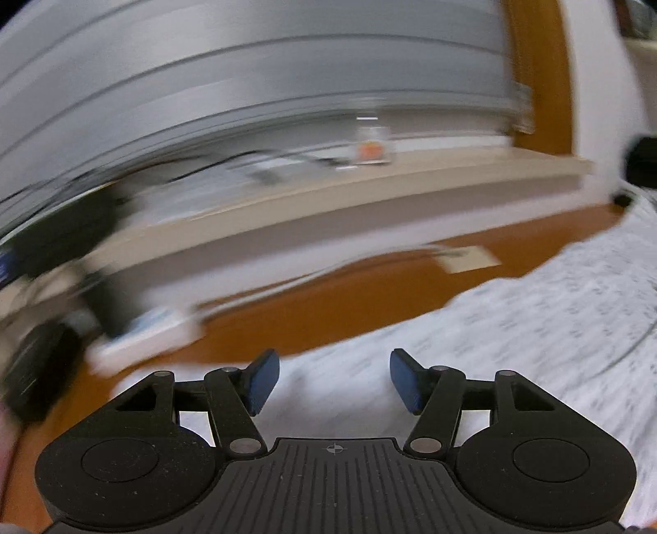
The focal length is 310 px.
camera-to-spot at 453,163 distance	0.341 m
farthest of the spot at 524,338 and the spot at 201,61	The spot at 201,61
distance the spot at 250,238 to the spot at 120,357	0.191 m
the spot at 250,238 z distance from camera	0.329 m
nearer the camera, the spot at 241,220 or the spot at 577,185	The spot at 241,220
the spot at 120,357 depth estimate	0.242 m
